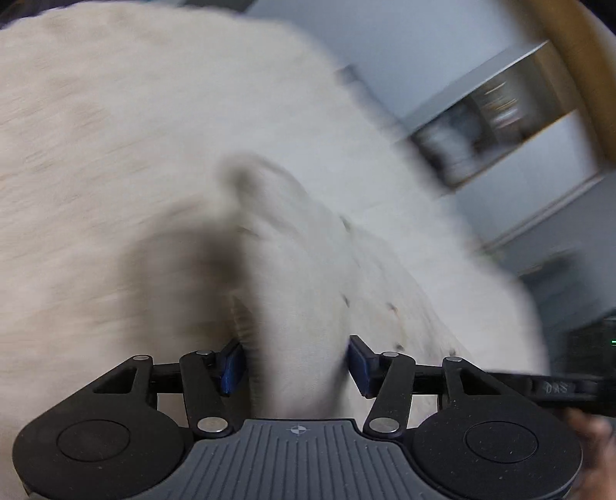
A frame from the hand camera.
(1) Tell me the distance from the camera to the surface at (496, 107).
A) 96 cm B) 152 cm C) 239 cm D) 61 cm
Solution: B)
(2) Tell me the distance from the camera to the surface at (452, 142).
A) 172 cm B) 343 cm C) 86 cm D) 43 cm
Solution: A)
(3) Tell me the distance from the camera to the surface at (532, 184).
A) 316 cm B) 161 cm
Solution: B)
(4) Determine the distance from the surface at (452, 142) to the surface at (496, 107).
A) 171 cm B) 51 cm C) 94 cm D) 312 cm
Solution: B)
